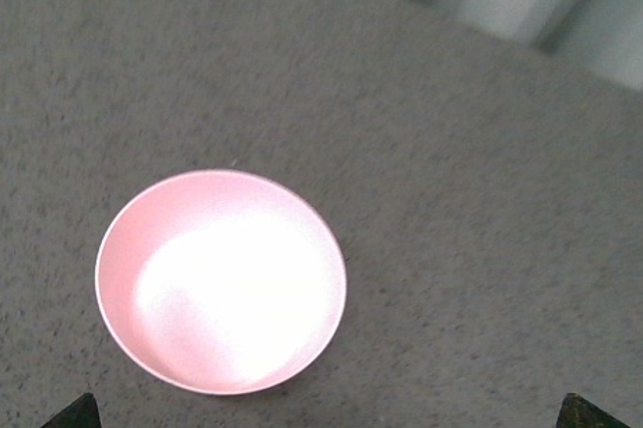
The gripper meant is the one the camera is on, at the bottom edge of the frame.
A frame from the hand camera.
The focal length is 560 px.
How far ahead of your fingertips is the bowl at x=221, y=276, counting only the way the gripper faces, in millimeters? Approx. 201 mm.
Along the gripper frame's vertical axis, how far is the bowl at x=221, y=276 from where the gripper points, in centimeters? The up/down move of the end effector in its own frame that lines it up with the bowl at x=221, y=276 is 9 cm down.
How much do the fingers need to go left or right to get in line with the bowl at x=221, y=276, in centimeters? Roughly 4 cm to the left for the bowl at x=221, y=276.
